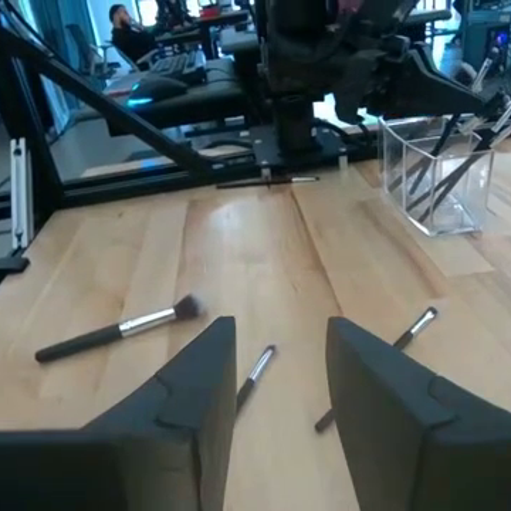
* **lateral correction for the silver ferrule located at column 142, row 324:** left
* **sideways offset of the brush located at column 186, row 310 from fingertips:** left: 2 in
* **end effector lateral offset to the black handle located at column 105, row 335:** left: 5 in
* **jaw tips to the black handle located at column 105, row 335 forward along the gripper's axis:** 9 in
* **TCP to the silver ferrule located at column 142, row 324 along tool axis:** 9 in
